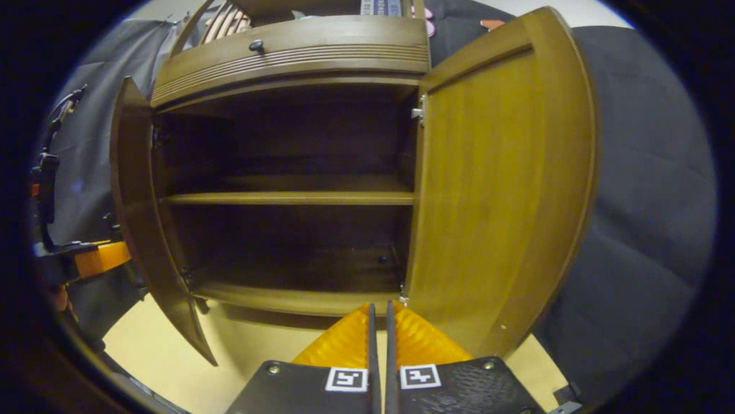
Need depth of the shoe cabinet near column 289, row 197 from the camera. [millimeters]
385 mm
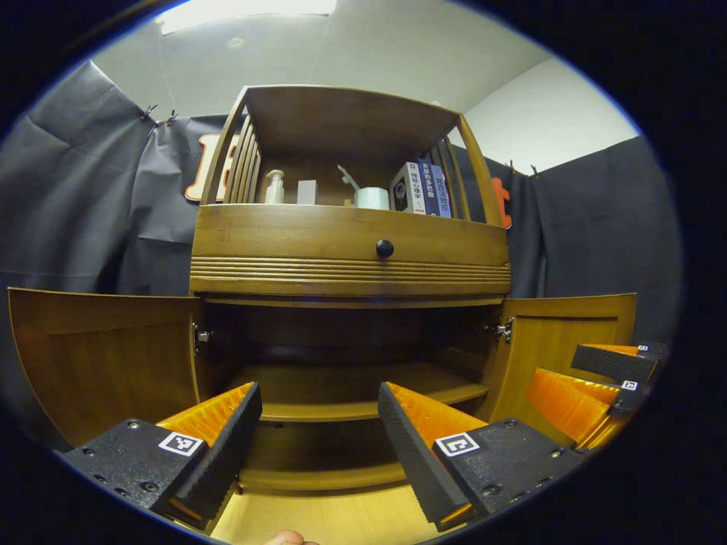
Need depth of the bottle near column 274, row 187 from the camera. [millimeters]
536 mm
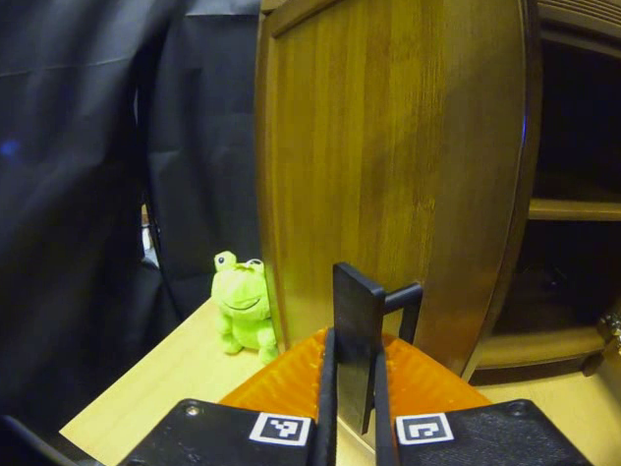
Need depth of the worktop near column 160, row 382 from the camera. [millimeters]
463 mm
